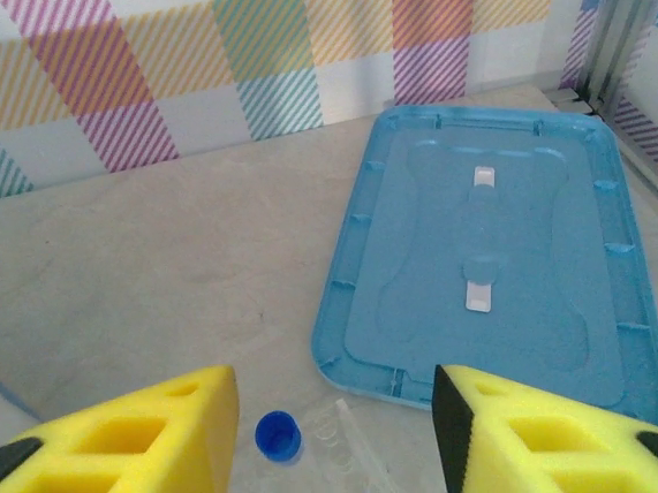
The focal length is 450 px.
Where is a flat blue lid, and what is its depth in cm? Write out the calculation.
Position in the image: (507, 251)
Endpoints: (336, 248), (648, 272)
Apparent span = √((648 − 336)² + (272 − 248)²) = 313 px
True span ≈ 24.9 cm
Distance = focal length × true span / apparent span = 450 × 24.9 / 313 = 35.8 cm
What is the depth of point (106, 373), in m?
0.361
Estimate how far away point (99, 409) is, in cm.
7.1
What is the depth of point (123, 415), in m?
0.070
